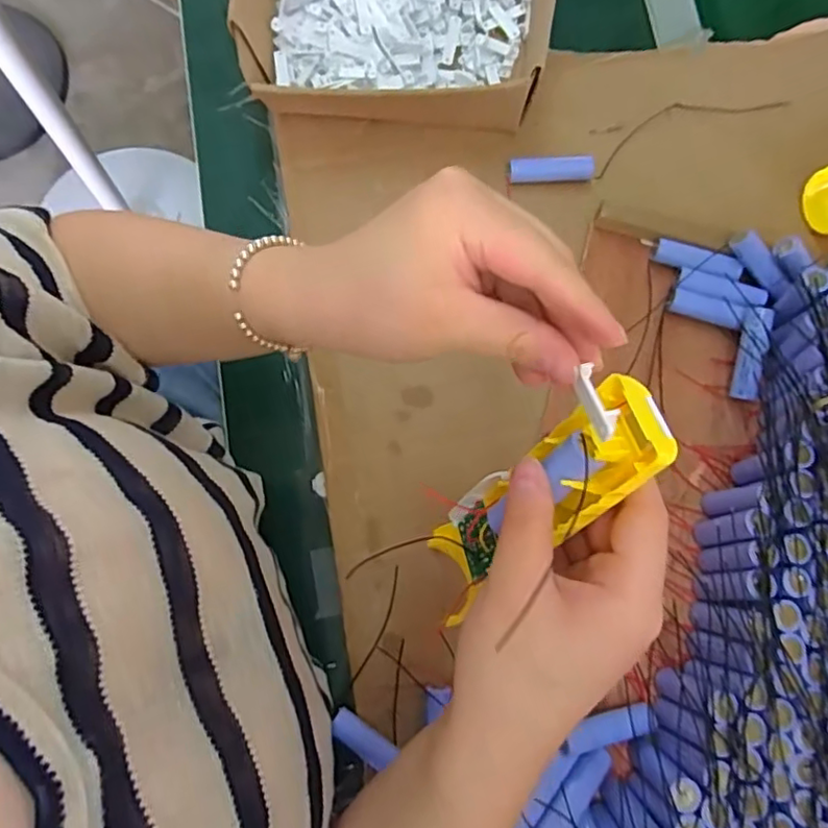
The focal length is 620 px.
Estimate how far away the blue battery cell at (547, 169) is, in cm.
48.1
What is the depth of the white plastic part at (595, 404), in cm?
22.8
